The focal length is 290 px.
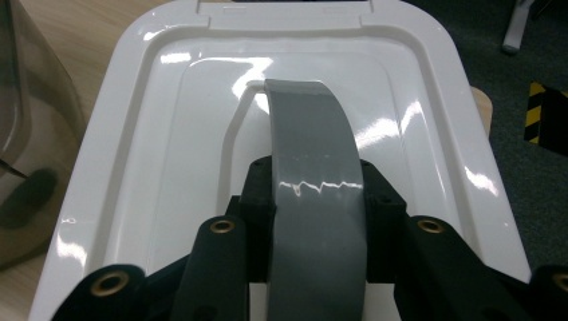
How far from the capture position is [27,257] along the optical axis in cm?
22.4

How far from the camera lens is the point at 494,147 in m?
1.099

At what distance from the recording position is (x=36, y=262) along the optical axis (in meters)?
0.227

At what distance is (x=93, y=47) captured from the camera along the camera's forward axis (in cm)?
34.3

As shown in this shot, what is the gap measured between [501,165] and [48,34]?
1.313 meters

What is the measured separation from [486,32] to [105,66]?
5.637 feet

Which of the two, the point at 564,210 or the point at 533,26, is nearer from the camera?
the point at 564,210

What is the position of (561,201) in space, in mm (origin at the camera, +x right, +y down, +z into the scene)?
(966, 143, 1005)

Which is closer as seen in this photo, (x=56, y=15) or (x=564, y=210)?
(x=56, y=15)

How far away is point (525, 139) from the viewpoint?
3.682ft

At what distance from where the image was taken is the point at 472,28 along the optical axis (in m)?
1.438

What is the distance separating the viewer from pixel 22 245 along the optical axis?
0.203m

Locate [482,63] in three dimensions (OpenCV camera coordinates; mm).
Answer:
(909, -441, 1316)

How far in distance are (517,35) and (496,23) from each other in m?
0.144

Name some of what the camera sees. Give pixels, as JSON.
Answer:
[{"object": "white lid", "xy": [134, 134]}]

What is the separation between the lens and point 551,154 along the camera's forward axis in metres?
1.094

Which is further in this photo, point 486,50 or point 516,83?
point 486,50

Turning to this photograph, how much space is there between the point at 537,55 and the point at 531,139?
541mm
